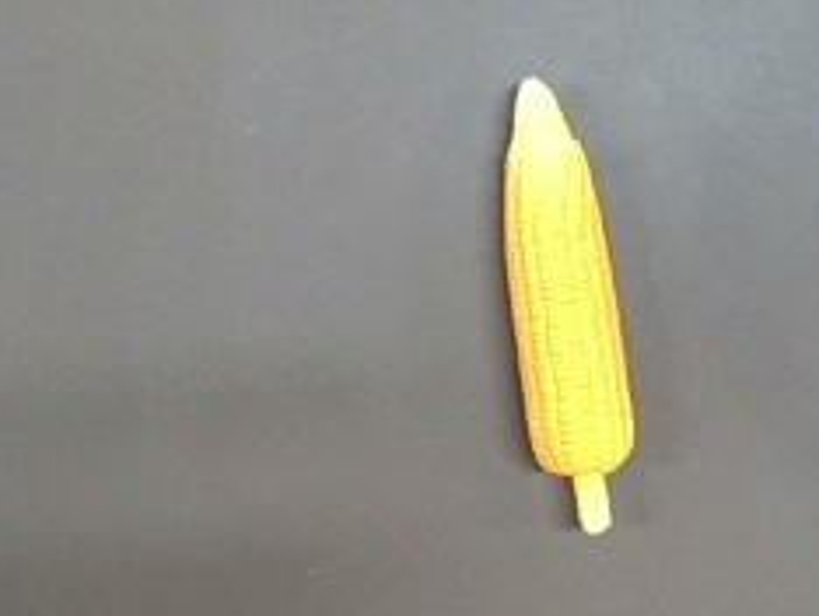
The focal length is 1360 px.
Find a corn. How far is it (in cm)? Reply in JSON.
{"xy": [554, 232], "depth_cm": 60.7}
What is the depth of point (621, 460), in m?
0.622
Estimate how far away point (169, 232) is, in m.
0.641
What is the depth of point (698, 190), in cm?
63.5
